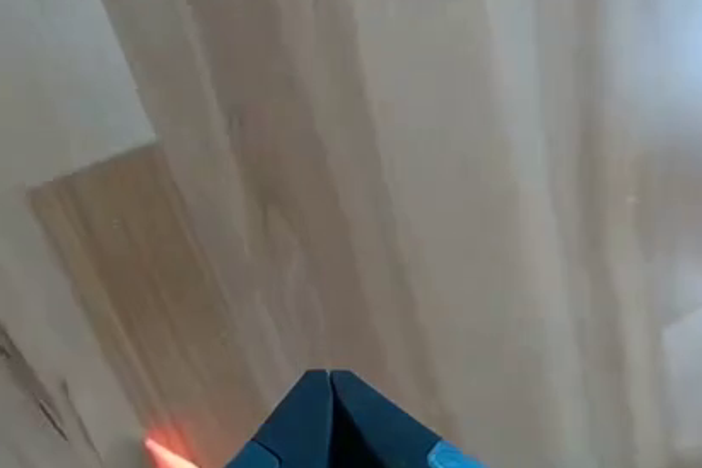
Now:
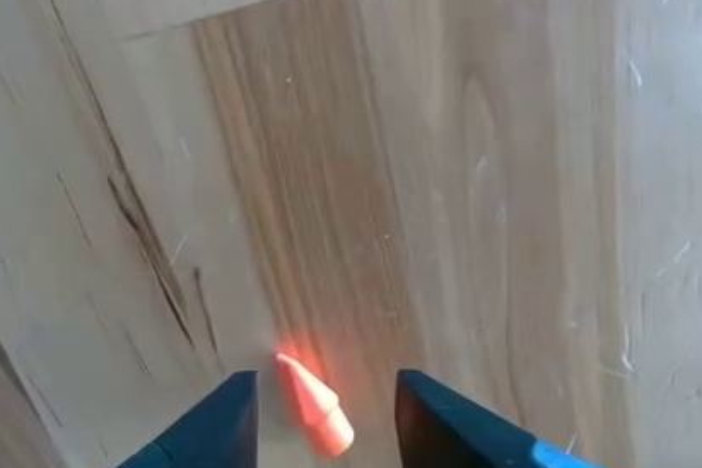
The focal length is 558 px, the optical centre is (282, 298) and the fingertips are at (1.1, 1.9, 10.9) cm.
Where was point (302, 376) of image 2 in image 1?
[164, 456]
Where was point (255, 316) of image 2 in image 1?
[122, 412]
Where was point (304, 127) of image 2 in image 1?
[136, 256]
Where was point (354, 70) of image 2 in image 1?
[170, 208]
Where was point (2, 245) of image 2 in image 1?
out of view
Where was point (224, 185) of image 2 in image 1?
[76, 311]
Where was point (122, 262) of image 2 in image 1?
out of view
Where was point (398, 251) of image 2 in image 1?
[236, 344]
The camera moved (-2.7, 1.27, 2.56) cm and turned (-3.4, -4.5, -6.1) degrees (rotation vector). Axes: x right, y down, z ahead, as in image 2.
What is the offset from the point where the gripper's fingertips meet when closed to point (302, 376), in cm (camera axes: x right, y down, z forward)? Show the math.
Same point in image 1: (164, 456)
Lens distortion: small
Corrected for the turn = (164, 456) rotated by (3.4, 4.5, 6.1) degrees = (197, 408)
Shift in x = 197 − 302 = -105 px
Pixels from centre = 197 − 282 = -85 px
Depth = (focal length × move right − pixels from centre × move ahead) ÷ shift = (558 × (-2.7) − (-85) × 2.56) ÷ (-105) = (-1506.6 − (-217.6)) ÷ (-105) = -1289 ÷ (-105) = 12.3 cm
Right of the camera = (x − centre x) × depth ÷ focal length = (302 − 282) × 12.3 ÷ 558 = 0.4 cm
Down from the camera = (y − centre y) × depth ÷ focal length = (376 − 298) × 12.3 ÷ 558 = 1.7 cm
Offset = (right, down, depth) − fingertips = (0.4, 1.7, 12.3) − (1.1, 1.9, 10.9) = (-0.7, -0.2, 1.4) cm
Would closing now pinch that exact spot? maybe
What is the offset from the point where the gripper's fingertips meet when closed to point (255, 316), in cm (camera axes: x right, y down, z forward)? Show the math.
Same point in image 1: (122, 412)
Lens distortion: small
Corrected for the turn = (122, 412) rotated by (3.4, 4.5, 6.1) degrees = (161, 361)
Shift in x = 161 − 255 = -94 px
Pixels from centre = 161 − 282 = -121 px
Depth = (focal length × move right − pixels from centre × move ahead) ÷ shift = (558 × (-2.7) − (-121) × 2.56) ÷ (-94) = (-1506.6 − (-309.76)) ÷ (-94) = -1196.84 ÷ (-94) = 12.7 cm
Right of the camera = (x − centre x) × depth ÷ focal length = (255 − 282) × 12.7 ÷ 558 = -0.6 cm
Down from the camera = (y − centre y) × depth ÷ focal length = (316 − 298) × 12.7 ÷ 558 = 0.4 cm
Offset = (right, down, depth) − fingertips = (-0.6, 0.4, 12.7) − (1.1, 1.9, 10.9) = (-1.7, -1.5, 1.8) cm
Would closing now pinch that exact spot? no
